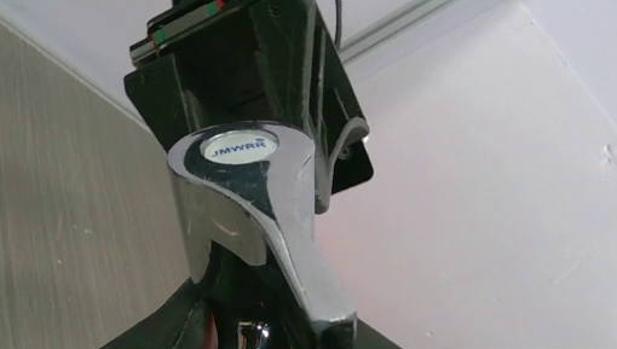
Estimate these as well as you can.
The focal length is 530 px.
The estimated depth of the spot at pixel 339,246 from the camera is 0.83 meters.
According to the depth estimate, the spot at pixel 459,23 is 0.91 meters from the camera.
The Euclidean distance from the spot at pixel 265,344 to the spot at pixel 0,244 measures 0.38 meters.
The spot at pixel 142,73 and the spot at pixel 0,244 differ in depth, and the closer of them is the spot at pixel 142,73.
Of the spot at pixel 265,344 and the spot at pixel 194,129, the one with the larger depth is the spot at pixel 194,129.
